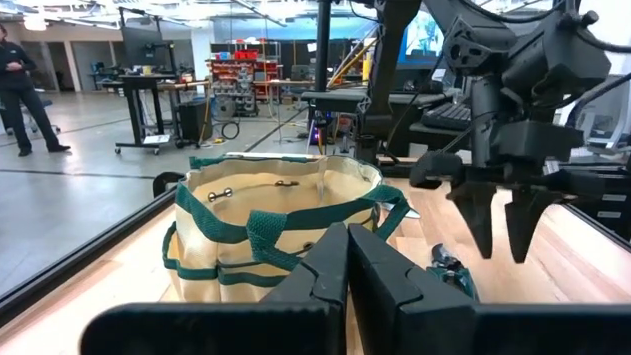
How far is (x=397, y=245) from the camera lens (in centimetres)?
36.2

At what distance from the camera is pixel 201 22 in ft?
13.236

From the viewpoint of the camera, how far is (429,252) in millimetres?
350

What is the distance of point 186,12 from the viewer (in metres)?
4.000

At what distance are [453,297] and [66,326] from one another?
33.9 centimetres

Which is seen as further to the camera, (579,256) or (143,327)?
(579,256)

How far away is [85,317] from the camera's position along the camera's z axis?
28.3cm

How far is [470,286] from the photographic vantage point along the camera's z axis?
0.949ft

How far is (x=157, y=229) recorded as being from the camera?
1.330 ft

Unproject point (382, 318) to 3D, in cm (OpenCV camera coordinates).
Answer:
(1.4, 3.0, 6.9)

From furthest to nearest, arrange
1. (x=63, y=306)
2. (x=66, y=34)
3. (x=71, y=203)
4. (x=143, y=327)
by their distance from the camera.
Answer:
(x=66, y=34)
(x=71, y=203)
(x=63, y=306)
(x=143, y=327)

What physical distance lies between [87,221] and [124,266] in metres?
2.058

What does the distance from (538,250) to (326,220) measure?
0.316m

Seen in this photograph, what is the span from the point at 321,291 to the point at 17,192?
10.502 ft

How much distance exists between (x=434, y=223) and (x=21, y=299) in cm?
44.4

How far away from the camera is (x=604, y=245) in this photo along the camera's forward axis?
35.3cm

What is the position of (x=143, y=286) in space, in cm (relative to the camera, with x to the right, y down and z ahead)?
(-16.8, 10.7, 31.5)

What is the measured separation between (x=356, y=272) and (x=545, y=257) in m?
0.345

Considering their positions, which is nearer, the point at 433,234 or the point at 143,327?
the point at 143,327

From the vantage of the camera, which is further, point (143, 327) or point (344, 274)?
point (344, 274)

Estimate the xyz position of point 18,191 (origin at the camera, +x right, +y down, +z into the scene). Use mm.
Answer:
(-2210, 105, 2398)

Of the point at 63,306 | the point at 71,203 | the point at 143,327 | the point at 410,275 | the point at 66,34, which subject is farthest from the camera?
the point at 66,34

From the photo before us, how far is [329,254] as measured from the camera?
8.0 cm
